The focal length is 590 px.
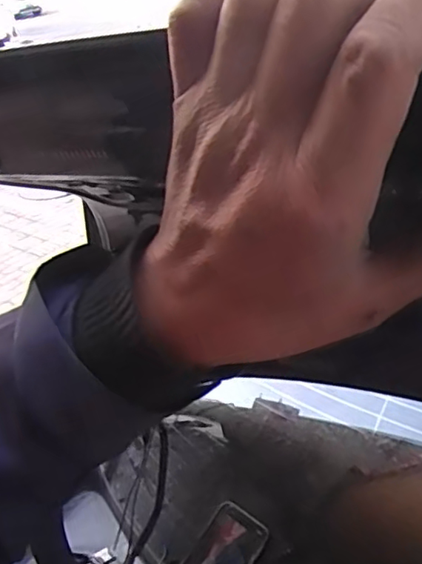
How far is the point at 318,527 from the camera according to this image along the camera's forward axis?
71.9 centimetres

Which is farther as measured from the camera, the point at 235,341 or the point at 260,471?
the point at 260,471

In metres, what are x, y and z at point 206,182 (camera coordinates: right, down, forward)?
(-0.001, -0.035, 0.209)

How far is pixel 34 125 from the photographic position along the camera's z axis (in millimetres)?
329

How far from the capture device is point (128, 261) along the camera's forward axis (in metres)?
0.263

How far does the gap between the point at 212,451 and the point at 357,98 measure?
0.722m

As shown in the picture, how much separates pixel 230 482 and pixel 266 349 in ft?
1.971

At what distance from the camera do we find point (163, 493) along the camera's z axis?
811 millimetres

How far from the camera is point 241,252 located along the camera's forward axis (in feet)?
0.677

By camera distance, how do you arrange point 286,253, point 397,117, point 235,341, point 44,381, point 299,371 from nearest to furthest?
point 397,117 → point 286,253 → point 235,341 → point 44,381 → point 299,371

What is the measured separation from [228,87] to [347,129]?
0.047 metres

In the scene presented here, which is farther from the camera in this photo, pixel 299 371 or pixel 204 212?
pixel 299 371

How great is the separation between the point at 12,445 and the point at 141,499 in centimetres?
59.8

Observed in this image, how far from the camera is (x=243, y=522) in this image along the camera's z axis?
28.77 inches

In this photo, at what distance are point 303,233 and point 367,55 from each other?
2.13 inches

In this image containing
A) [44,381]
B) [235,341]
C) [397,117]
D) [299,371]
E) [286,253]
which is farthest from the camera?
[299,371]

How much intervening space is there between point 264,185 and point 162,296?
73 millimetres

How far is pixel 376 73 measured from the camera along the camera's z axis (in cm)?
16.6

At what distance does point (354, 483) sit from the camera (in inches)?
29.46

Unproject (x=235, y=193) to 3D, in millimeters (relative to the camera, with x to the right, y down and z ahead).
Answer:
(8, -30, 200)

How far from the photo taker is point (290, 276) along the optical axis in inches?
7.92

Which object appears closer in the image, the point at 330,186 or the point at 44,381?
the point at 330,186

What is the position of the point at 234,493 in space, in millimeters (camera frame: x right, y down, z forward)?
(31, 280, 776)
